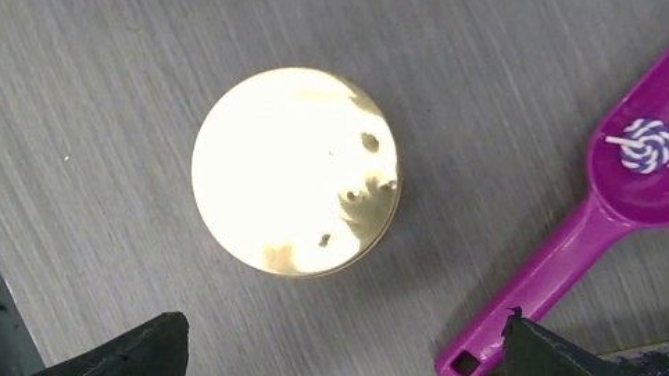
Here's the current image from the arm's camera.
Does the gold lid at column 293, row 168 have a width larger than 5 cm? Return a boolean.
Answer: True
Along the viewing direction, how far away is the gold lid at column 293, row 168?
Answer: Around 0.208 m
